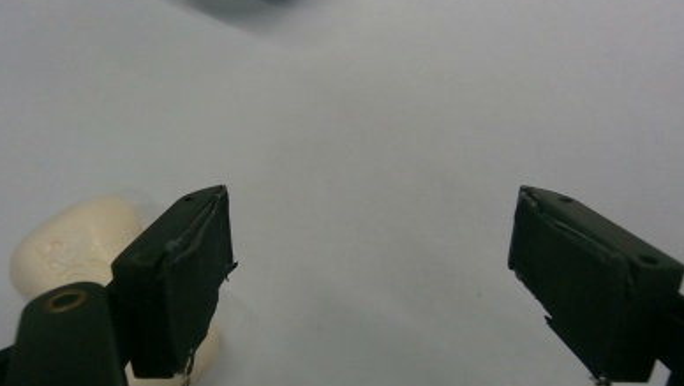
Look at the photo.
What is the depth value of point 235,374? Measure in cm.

Around 16.2 centimeters.

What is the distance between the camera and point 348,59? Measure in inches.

Approximately 9.6 inches.

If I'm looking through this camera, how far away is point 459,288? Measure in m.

Somewhere near 0.184 meters.

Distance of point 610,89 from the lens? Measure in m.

Maybe 0.246 meters.

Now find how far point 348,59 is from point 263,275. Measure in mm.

approx 146 millimeters

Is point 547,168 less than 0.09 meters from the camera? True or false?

False.

